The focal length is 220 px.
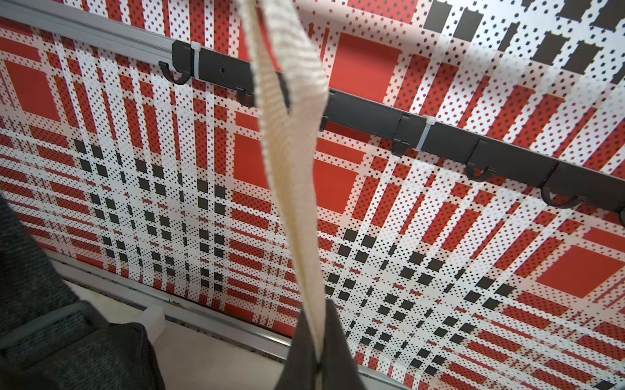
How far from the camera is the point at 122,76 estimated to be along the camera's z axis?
1.049 feet

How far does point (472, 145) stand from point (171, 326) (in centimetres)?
56.9

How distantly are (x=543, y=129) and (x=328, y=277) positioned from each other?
0.357 metres

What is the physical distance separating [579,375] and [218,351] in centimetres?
63.1

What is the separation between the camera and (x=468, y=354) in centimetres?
42.2

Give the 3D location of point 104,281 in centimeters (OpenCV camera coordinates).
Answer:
(-45.0, 17.5, 49.2)

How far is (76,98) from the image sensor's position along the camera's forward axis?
1.147ft

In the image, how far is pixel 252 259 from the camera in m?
0.440

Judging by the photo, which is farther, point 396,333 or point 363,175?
point 396,333

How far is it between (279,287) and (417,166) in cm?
33.8

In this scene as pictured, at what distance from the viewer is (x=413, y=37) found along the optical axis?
23.5 centimetres

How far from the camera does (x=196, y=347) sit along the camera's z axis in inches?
16.75

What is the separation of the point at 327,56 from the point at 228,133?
169 mm

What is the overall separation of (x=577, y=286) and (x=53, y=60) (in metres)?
0.810

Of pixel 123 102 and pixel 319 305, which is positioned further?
pixel 123 102

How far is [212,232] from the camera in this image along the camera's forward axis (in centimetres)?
42.8

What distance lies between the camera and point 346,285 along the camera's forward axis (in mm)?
422

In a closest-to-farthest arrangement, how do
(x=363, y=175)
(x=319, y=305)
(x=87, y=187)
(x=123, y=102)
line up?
(x=319, y=305), (x=363, y=175), (x=123, y=102), (x=87, y=187)

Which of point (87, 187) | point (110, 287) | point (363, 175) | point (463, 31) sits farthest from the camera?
point (110, 287)

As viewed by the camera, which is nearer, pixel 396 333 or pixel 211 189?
pixel 211 189

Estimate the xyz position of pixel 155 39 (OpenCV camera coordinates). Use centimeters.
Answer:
(-18.2, -16.8, 26.1)

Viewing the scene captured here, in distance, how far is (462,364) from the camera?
0.435 metres

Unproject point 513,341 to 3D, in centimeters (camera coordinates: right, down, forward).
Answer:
(34.8, 23.6, 38.3)
